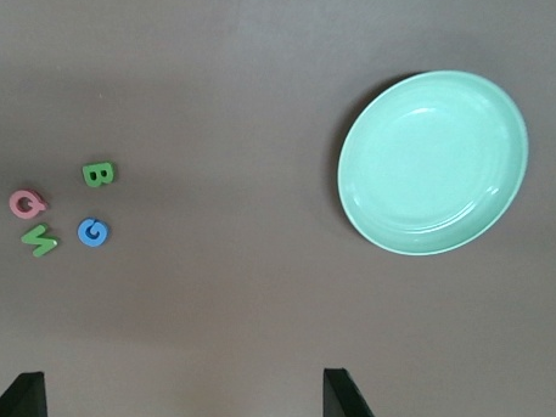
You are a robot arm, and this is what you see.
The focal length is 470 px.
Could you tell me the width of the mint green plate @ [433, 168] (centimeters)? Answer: approx. 20 cm
